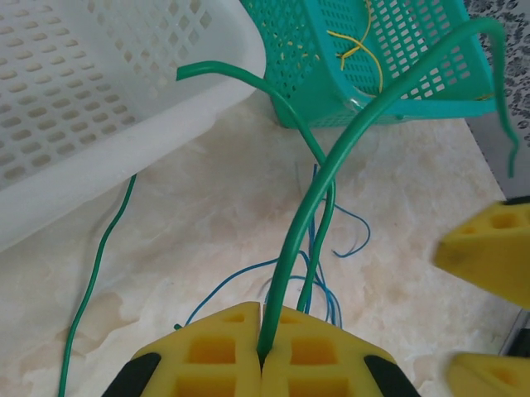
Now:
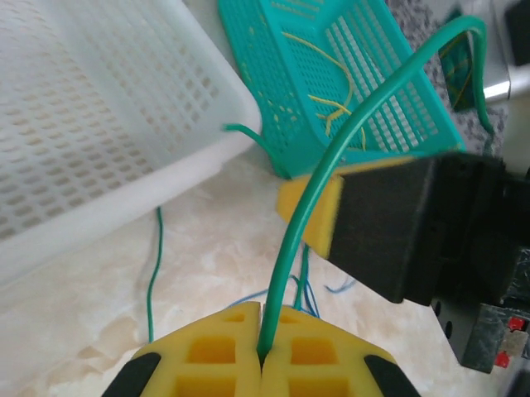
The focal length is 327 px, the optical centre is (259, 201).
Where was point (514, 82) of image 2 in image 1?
moved
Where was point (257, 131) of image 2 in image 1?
[261, 75]
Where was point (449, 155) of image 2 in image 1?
moved
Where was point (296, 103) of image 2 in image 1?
[309, 38]
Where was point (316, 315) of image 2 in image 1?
[323, 285]
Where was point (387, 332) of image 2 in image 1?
[394, 296]
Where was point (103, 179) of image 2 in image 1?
[74, 131]
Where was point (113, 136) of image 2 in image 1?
[83, 76]
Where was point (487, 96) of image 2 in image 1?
moved
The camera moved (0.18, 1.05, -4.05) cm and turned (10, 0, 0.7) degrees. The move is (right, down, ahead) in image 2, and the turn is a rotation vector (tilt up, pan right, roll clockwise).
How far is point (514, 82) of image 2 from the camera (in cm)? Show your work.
Same point in image 1: it moved, so can't triangulate
Depth by eye ≈ 11.3 cm
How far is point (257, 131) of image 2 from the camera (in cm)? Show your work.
Same point in image 1: (261, 75)
Lens distortion: small
Corrected for the turn = (261, 75) rotated by (-10, 0, -0.7) degrees = (260, 137)
Shift in y = 137 − 131 = 6 px, too small to triangulate
Depth by eye ≈ 22.9 cm
